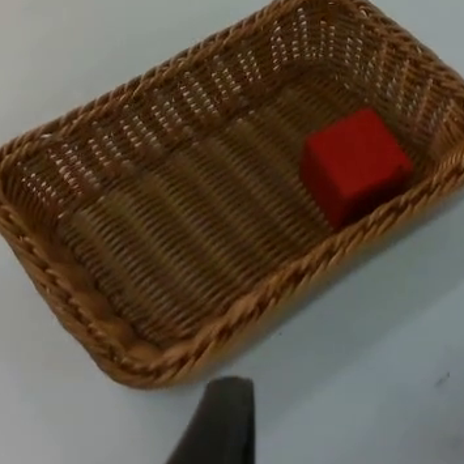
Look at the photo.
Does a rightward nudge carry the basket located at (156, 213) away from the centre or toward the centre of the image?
Toward the centre
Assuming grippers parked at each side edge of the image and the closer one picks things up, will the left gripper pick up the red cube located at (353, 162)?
No
